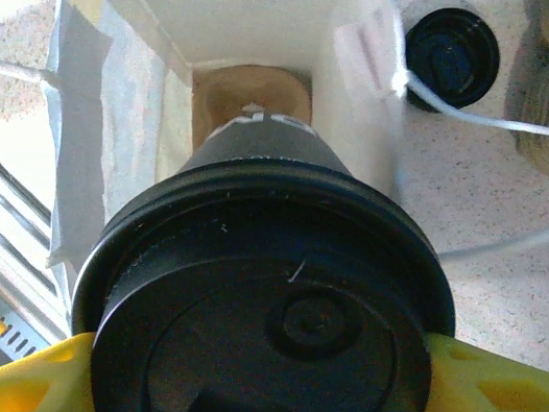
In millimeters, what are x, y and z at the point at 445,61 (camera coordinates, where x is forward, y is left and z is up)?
(391, -160, 137)

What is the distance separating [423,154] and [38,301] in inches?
16.55

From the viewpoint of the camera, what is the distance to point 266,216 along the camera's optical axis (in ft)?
0.253

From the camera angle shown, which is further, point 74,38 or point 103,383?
point 74,38

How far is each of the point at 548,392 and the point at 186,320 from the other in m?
0.063

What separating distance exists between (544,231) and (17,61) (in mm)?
563

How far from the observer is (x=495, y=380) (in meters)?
0.071

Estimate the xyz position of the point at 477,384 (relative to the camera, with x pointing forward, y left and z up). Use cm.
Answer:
(7.0, -3.4, -3.0)

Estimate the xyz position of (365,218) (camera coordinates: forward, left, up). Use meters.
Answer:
(0.081, -0.018, -0.002)

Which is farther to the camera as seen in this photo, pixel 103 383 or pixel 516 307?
pixel 516 307

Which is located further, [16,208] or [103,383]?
[16,208]

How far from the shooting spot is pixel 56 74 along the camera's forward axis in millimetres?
176

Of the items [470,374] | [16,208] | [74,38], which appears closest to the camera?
[470,374]

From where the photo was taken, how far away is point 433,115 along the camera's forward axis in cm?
41.8

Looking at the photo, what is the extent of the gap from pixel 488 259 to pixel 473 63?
195mm

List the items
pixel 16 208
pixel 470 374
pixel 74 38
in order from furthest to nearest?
1. pixel 16 208
2. pixel 74 38
3. pixel 470 374

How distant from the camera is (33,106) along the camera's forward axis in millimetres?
401

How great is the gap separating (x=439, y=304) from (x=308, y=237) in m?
0.036

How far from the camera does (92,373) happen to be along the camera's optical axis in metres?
0.078

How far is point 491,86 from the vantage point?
37.8cm

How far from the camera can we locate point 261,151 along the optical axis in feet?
0.353

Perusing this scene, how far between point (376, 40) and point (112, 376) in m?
0.160

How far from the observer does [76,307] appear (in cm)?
8.6
